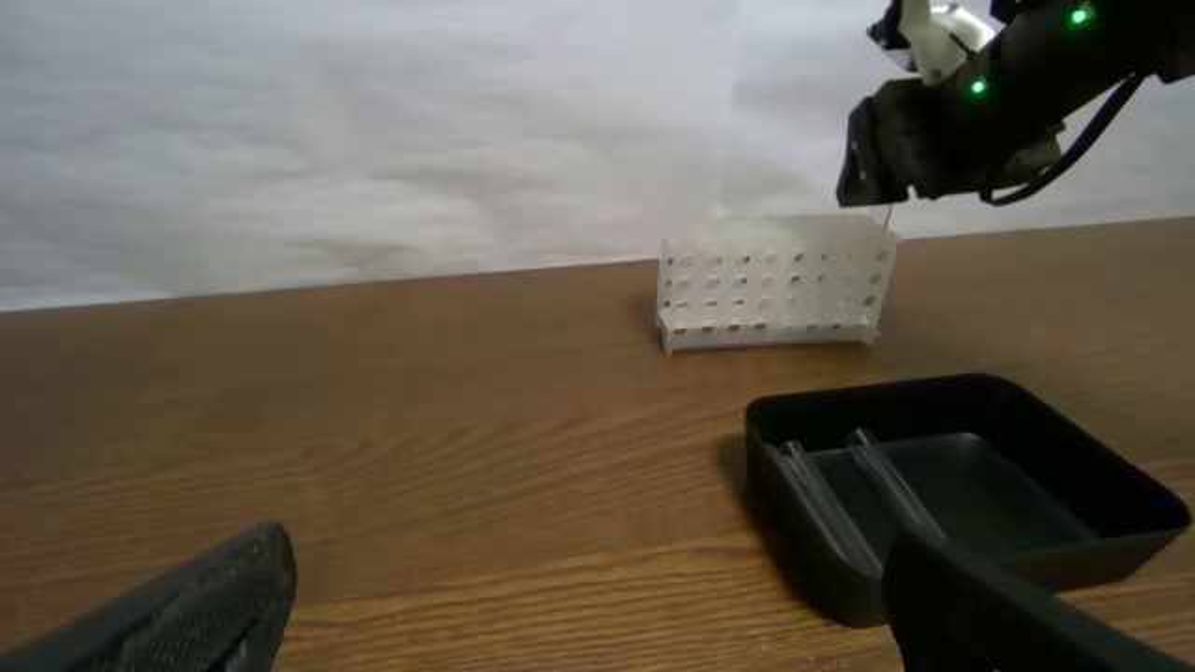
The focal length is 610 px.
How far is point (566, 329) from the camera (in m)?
0.529
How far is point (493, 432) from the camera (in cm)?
40.6
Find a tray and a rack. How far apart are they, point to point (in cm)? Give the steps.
Tray: at (962, 490), depth ≈ 35.2 cm
Rack: at (775, 282), depth ≈ 48.3 cm
Difference across the image ≈ 15.1 cm
Depth difference = 48.3 − 35.2 = 13.1 cm
Total distance = √(difference across the image² + depth difference²) = √(15.1² + 13.1²) = 20.0 cm
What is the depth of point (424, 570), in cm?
30.7
